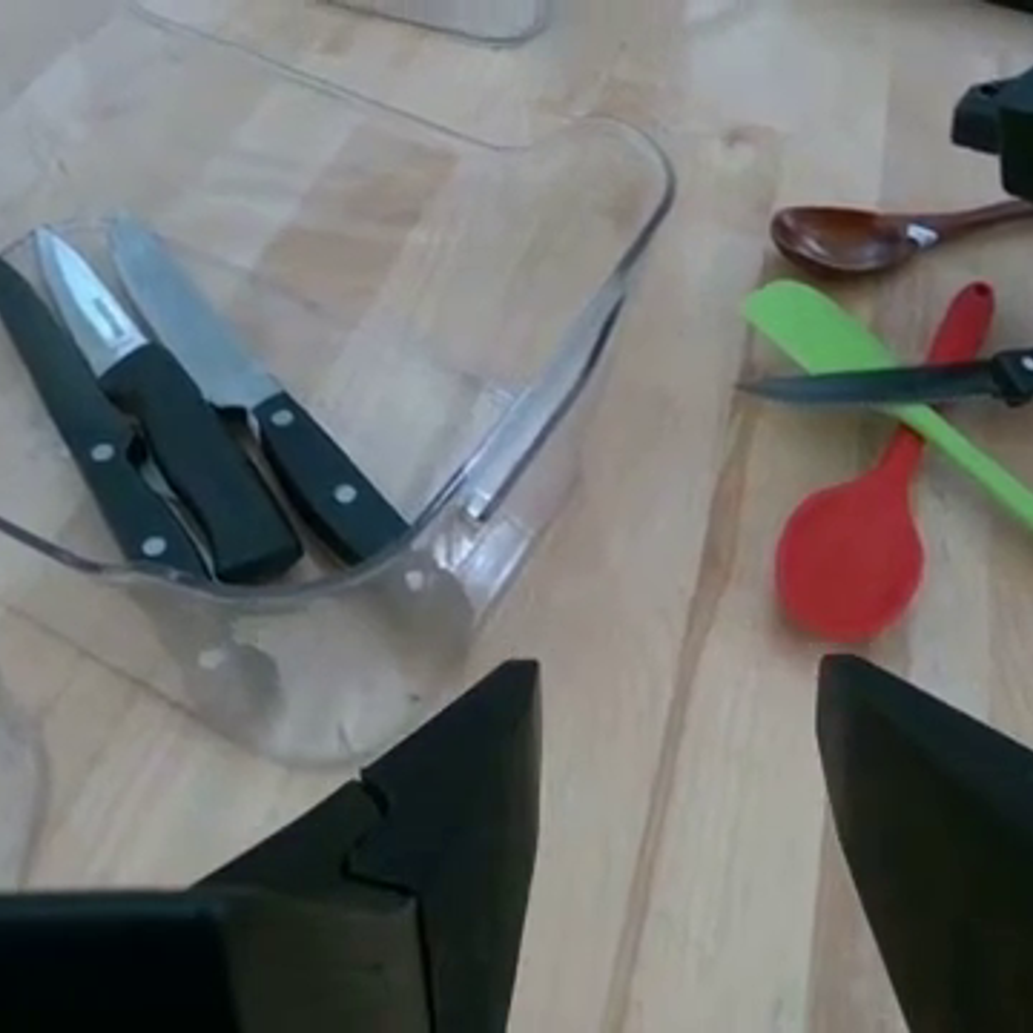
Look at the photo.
Range to the black-handled knife at (1022, 374)?
=> The depth is 322 mm.
How wide does the hand have to open to take the handle at (334, 497)?
=> I'd estimate 20 mm.
Do you think the red spoon at (850, 549) or the green spatula is closer to the camera?
=> The red spoon is in front.
Give me the range from the camera to the handle at (334, 497).
=> That's 260 mm.
